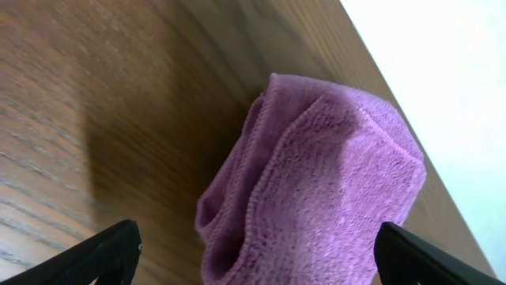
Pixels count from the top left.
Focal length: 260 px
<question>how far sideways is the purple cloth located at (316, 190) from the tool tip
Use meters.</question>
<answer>Right 0.036 meters</answer>
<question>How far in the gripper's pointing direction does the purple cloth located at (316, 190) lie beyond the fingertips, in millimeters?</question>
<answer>49 millimeters</answer>
